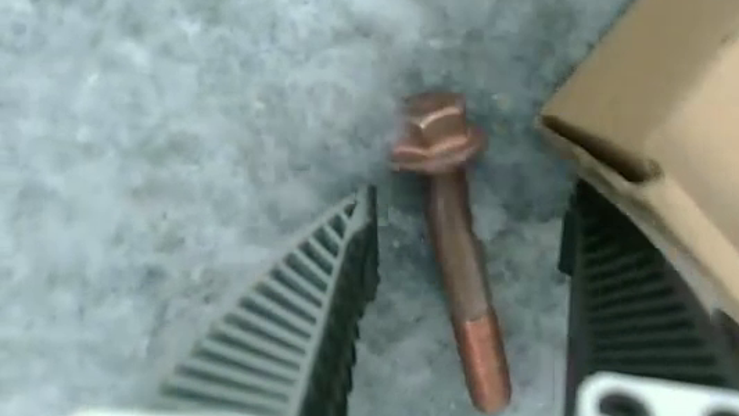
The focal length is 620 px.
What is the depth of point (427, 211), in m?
0.12
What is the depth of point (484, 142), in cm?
12.9
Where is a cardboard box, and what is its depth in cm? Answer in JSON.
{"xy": [723, 82], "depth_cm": 13.7}
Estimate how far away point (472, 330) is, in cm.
12.8
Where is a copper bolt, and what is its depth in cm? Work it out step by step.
Pixel: (452, 248)
Edges: (429, 93), (462, 367)
Span in pixels = sqrt((462 - 429)^2 + (367 - 93)^2) = 276 px
True span ≈ 5.9 cm
Distance from the camera = focal length * true span / span in pixels = 620 * 5.9 / 276 = 13.3 cm
